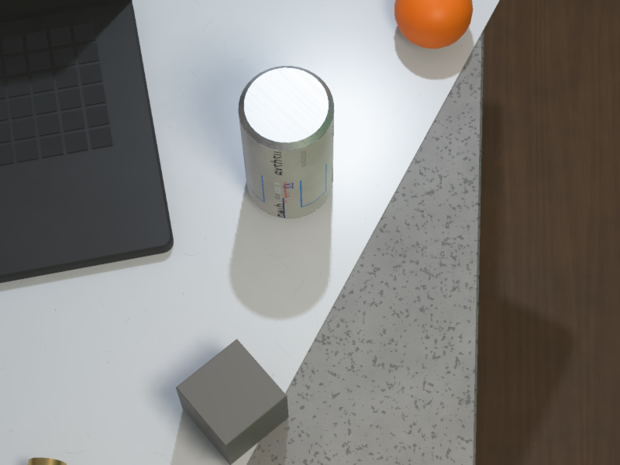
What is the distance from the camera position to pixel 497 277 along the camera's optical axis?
172.6cm

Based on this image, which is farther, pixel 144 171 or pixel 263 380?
pixel 144 171

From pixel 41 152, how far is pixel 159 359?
18.8 centimetres

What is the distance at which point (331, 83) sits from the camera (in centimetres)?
111.5

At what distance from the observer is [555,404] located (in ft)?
5.455

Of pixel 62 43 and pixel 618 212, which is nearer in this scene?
pixel 62 43

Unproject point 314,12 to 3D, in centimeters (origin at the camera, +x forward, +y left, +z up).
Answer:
(114.1, -0.3, 17.7)

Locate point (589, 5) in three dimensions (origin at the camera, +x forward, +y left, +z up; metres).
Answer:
(1.879, -0.371, 0.301)

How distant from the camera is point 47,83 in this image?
1102 mm

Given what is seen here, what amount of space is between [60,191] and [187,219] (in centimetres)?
9.8

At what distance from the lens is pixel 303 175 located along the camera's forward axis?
100.1 cm

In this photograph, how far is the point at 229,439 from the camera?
0.946 metres

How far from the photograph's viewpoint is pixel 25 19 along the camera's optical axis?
3.695 ft

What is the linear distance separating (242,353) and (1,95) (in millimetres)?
299

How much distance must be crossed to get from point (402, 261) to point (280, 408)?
15.8cm

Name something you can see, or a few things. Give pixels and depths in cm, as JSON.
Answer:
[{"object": "block", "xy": [233, 401], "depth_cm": 95.7}]

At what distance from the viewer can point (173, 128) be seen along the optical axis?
110.0 cm
